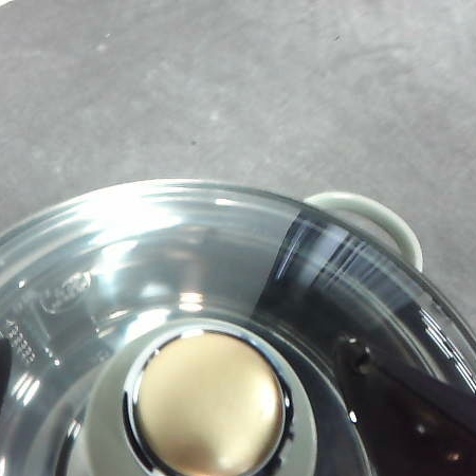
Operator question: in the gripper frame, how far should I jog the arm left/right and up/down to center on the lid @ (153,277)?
left: 0.011 metres, down: 0.029 metres
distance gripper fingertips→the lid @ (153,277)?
0.124 metres
